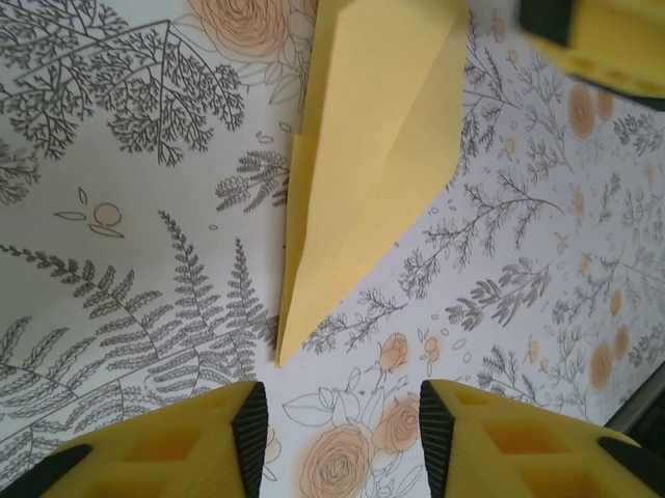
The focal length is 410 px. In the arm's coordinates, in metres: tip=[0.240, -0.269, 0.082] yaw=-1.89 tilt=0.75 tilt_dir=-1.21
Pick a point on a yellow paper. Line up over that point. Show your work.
Yellow paper: pixel (377, 145)
Spot straight below the gripper: (233, 342)
Offset right in the picture: about 0.057 m
Offset up in the picture: about 0.077 m
Picture right, in the arm's axes = (cos(yaw), sin(yaw)) = (cos(-1.89), sin(-1.89)) = (-0.314, -0.949)
Picture up, in the arm's axes = (-sin(yaw), cos(yaw)) = (0.949, -0.314)
Move = offset right * picture right + offset up * picture up = 0.057 * (-0.314, -0.949) + 0.077 * (0.949, -0.314) = (0.055, -0.078) m
Target = tip + move = (0.240, -0.269) + (0.055, -0.078) = (0.295, -0.347) m
Length of the move = sqrt(0.055^2 + (-0.078)^2) = 0.095 m
Lined up to begin with (within 0.02 m)? 0.095 >= 0.02, so no
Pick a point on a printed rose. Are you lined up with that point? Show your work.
Printed rose: pixel (338, 462)
Spot straight below the gripper: (233, 342)
Offset right in the picture: about 0.048 m
Offset up in the picture: about -0.061 m
Picture right, in the arm's axes = (cos(yaw), sin(yaw)) = (cos(-1.89), sin(-1.89)) = (-0.314, -0.949)
Picture up, in the arm's axes = (-sin(yaw), cos(yaw)) = (0.949, -0.314)
Move = offset right * picture right + offset up * picture up = 0.048 * (-0.314, -0.949) + (-0.061) * (0.949, -0.314) = (-0.073, -0.026) m
Target = tip + move = (0.240, -0.269) + (-0.073, -0.026) = (0.167, -0.295) m
Length of the move = sqrt((-0.073)^2 + (-0.026)^2) = 0.077 m
Lined up (within 0.02 m)? 0.077 >= 0.02, so no
